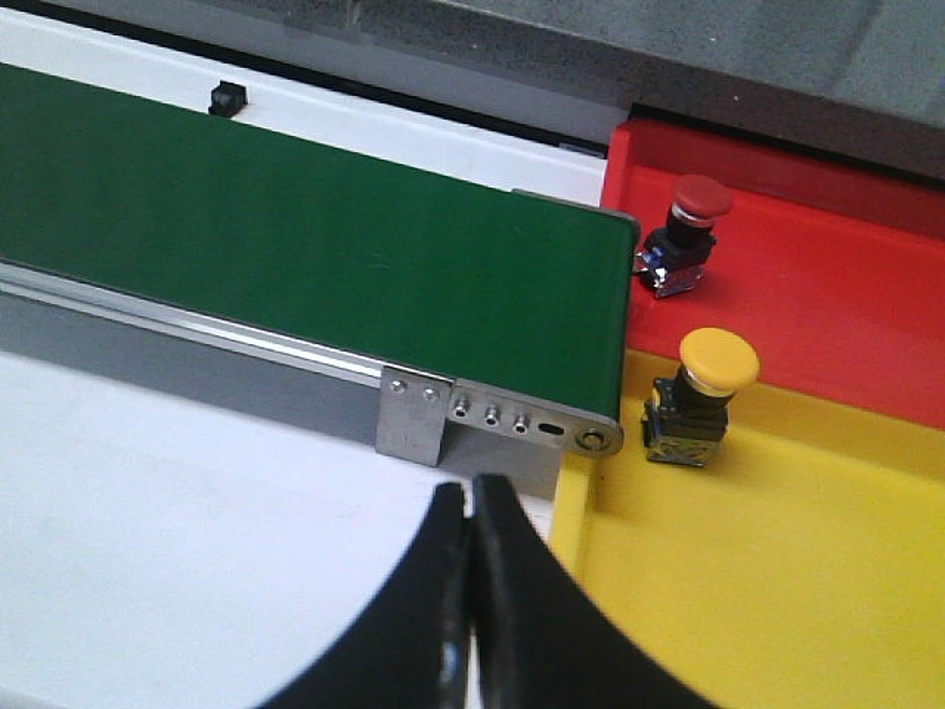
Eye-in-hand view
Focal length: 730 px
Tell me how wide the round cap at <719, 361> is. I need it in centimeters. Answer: About 3.7 centimeters.
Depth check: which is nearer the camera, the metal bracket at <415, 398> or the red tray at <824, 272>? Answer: The metal bracket.
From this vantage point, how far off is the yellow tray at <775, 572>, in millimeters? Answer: About 361 millimeters.
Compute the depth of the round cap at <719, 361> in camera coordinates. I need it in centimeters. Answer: About 34.7 centimeters.
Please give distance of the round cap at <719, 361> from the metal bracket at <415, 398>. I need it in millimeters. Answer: About 146 millimeters.
